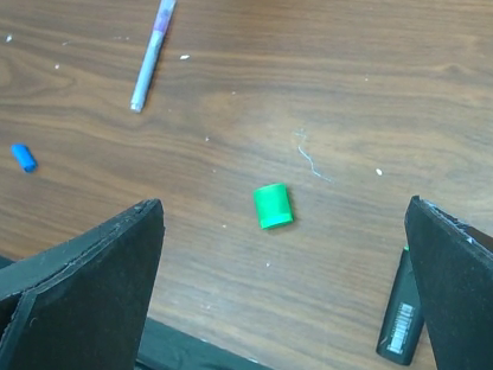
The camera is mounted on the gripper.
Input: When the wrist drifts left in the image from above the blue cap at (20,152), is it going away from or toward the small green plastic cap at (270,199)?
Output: Away from.
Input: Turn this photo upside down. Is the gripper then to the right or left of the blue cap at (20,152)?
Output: Left.
